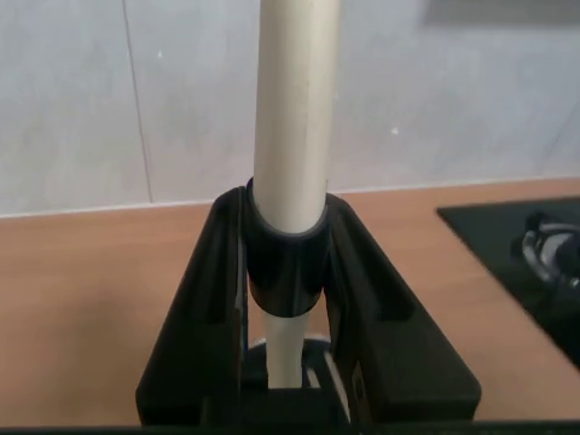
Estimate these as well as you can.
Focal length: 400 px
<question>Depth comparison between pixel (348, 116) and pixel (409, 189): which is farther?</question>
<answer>pixel (409, 189)</answer>
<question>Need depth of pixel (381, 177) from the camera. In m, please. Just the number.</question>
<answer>0.770</answer>
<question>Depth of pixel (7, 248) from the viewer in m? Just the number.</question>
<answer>0.512</answer>
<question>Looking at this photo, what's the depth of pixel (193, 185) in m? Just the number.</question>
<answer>0.659</answer>
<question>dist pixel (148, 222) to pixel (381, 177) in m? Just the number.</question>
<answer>0.440</answer>
